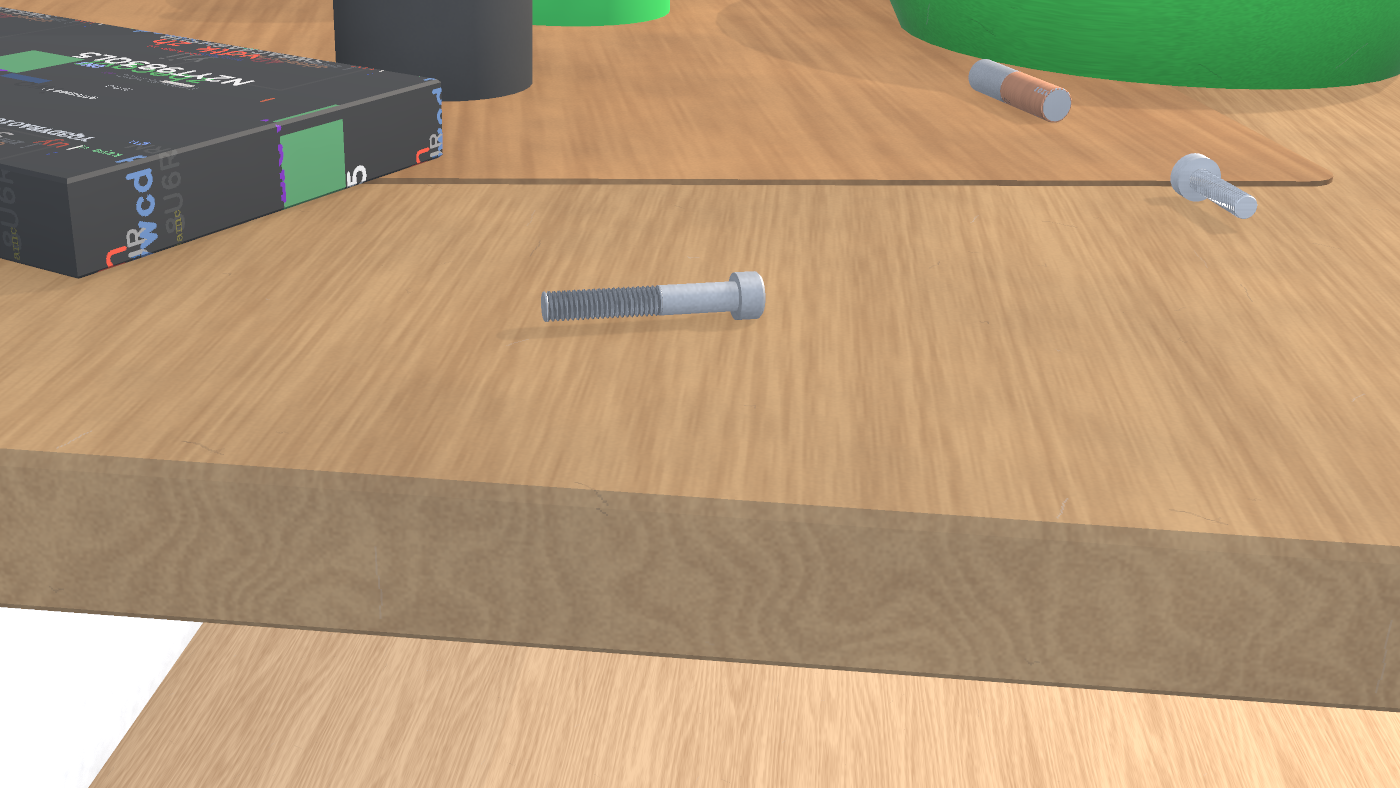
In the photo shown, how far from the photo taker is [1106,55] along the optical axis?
0.529 meters

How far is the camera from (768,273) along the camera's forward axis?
33.6 centimetres

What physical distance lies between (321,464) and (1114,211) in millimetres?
226

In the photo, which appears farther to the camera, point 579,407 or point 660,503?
point 579,407

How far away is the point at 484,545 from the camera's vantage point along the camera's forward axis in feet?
0.791

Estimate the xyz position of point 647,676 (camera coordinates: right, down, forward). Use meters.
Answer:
(-0.057, 0.308, 1.720)

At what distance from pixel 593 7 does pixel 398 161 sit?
0.216 metres

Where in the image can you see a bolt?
(1208,184)

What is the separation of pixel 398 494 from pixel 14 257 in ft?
0.418

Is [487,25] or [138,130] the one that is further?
[487,25]

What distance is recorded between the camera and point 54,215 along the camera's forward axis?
306mm

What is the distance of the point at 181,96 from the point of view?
369 mm

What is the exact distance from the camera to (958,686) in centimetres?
172.7

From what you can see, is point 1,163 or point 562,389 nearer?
point 562,389

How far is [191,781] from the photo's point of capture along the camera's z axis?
152.0 centimetres

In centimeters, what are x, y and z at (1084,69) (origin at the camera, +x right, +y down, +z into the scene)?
(13.1, -11.0, 53.6)

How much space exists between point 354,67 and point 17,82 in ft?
0.263

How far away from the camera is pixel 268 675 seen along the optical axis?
1.692 m
